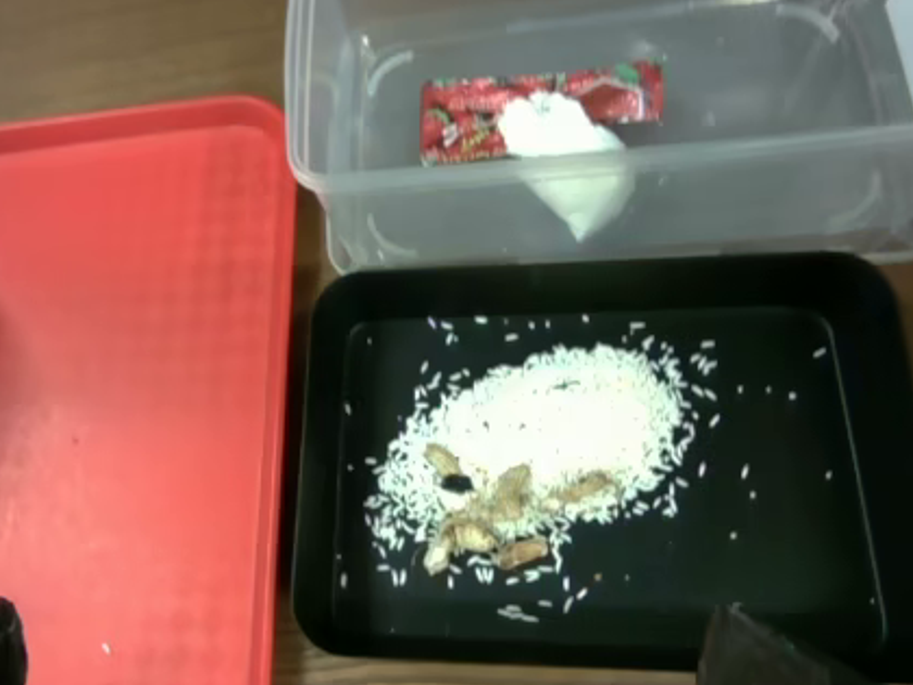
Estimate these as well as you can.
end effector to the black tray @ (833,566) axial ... 18 centimeters.
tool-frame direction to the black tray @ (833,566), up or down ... Down.
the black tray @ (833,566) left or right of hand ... Right.
